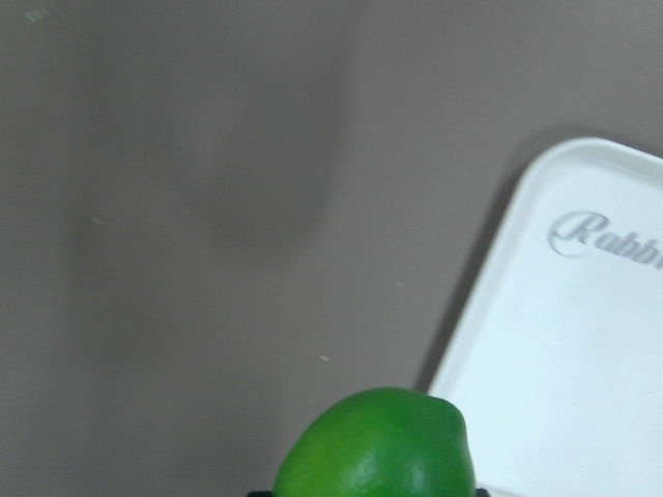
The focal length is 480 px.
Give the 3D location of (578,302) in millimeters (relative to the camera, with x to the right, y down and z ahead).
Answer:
(144, 30, 281)

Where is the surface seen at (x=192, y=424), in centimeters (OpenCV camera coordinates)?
(-8.9, 11.0, 30.8)

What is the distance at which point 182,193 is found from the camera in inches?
10.98

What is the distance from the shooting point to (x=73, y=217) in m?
0.28

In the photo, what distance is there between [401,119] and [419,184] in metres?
0.04

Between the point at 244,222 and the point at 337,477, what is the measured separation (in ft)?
0.59

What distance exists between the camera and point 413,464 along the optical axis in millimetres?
128

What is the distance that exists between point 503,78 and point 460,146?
0.04 meters

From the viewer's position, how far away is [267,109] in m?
0.27

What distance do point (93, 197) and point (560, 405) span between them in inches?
12.03

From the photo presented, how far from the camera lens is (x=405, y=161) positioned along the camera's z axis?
0.890 ft

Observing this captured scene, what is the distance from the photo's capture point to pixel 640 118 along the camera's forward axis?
261 mm

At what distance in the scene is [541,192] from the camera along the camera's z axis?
270mm

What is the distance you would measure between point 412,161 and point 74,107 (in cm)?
19.4

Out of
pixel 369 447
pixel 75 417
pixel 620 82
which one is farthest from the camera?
pixel 75 417

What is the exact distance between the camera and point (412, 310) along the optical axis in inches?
11.34

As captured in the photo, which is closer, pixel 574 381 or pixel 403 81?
pixel 403 81

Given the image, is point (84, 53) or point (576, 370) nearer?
point (84, 53)

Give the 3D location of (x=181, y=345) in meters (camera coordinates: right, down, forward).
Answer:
(-0.093, 0.058, 0.298)

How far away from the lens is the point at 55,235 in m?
0.29

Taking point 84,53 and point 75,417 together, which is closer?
point 84,53

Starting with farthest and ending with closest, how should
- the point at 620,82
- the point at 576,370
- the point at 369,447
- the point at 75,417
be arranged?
the point at 75,417, the point at 576,370, the point at 620,82, the point at 369,447

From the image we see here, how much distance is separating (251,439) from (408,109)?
22.4 centimetres
